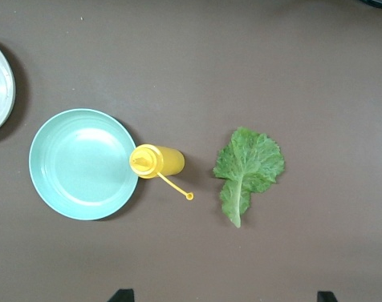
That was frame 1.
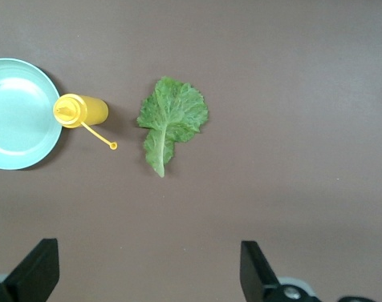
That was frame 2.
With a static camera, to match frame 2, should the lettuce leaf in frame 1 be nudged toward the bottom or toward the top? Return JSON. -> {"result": "toward the top"}
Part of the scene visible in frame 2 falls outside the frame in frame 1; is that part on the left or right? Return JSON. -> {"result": "right"}
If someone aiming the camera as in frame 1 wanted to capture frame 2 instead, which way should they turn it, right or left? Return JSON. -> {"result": "right"}
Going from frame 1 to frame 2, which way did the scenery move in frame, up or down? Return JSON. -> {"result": "up"}
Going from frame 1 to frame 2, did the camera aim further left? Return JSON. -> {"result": "no"}
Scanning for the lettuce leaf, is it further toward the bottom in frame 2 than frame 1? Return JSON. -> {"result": "no"}
